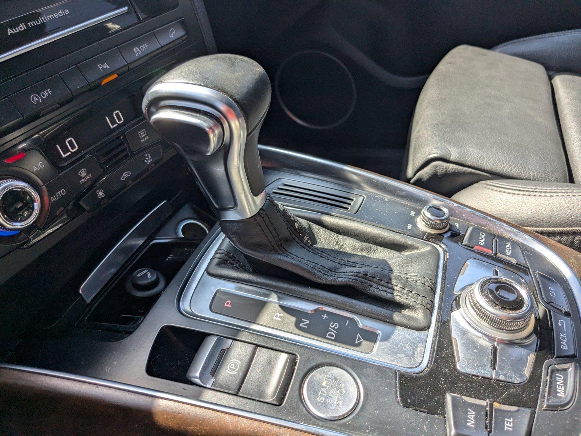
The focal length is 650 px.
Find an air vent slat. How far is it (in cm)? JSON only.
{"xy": [315, 196], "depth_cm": 50.7}
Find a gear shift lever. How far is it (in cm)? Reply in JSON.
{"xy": [266, 226], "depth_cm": 40.5}
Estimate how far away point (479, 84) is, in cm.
67.9
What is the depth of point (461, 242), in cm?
45.7
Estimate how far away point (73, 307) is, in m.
0.435
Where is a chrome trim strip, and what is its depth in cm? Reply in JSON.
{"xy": [383, 353], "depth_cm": 38.2}
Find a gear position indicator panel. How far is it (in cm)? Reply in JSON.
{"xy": [296, 321], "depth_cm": 39.5}
